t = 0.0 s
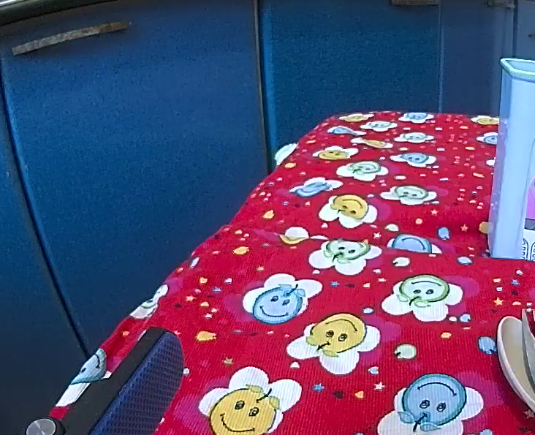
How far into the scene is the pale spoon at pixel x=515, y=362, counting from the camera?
15.5 cm

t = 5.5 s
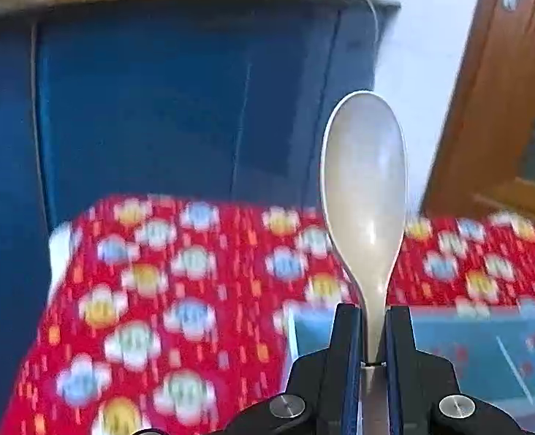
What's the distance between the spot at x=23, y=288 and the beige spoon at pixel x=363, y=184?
62.3 cm

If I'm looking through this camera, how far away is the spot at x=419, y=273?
42.6 cm

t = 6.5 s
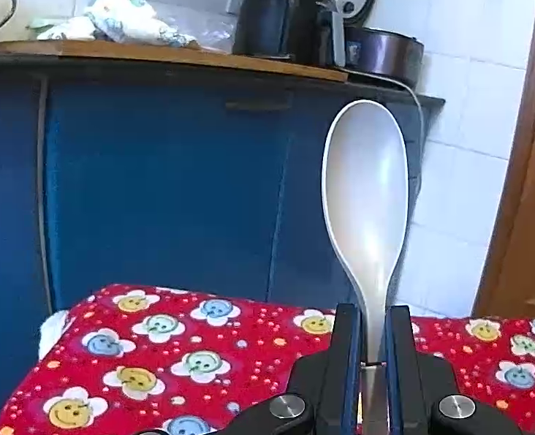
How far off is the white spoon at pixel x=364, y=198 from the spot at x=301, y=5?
101.7 cm

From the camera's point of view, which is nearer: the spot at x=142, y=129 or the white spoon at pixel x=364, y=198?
The white spoon at pixel x=364, y=198

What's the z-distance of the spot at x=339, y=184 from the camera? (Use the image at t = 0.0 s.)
35.2 cm

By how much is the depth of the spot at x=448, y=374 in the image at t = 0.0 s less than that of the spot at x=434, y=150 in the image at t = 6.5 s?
124.8 cm

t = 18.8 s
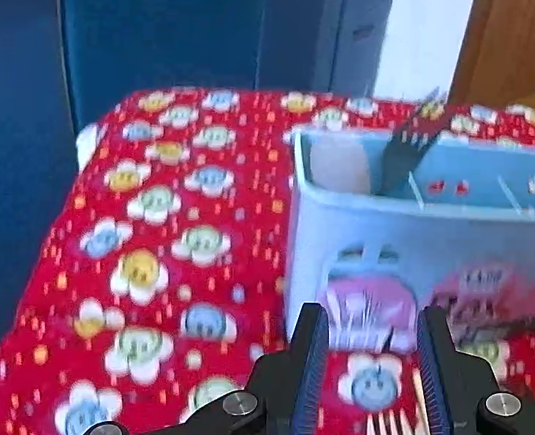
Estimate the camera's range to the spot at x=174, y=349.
25.3 cm

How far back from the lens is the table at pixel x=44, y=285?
29.3 cm

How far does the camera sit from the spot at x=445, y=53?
142.7 cm

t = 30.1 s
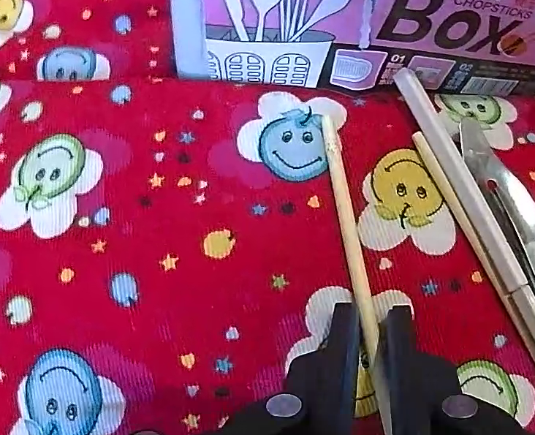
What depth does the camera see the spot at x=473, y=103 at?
16.3 cm

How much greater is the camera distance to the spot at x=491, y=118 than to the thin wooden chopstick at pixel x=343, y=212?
2.4 cm

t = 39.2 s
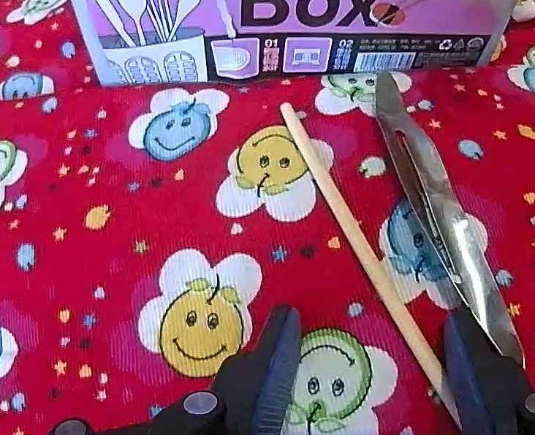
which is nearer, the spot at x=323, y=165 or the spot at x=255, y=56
The spot at x=323, y=165

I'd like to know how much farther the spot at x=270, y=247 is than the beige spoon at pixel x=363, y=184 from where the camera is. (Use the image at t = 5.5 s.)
31.4 cm

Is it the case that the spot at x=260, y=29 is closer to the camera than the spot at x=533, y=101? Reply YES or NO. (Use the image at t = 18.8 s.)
YES

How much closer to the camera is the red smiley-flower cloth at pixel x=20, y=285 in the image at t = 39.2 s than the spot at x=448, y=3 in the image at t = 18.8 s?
118.4 cm

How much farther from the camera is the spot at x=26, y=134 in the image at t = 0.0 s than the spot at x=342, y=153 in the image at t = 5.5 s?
36.7 cm

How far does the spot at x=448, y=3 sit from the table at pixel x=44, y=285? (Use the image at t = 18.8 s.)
149.5 cm

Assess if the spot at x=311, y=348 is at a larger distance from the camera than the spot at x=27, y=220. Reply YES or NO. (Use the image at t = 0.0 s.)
NO

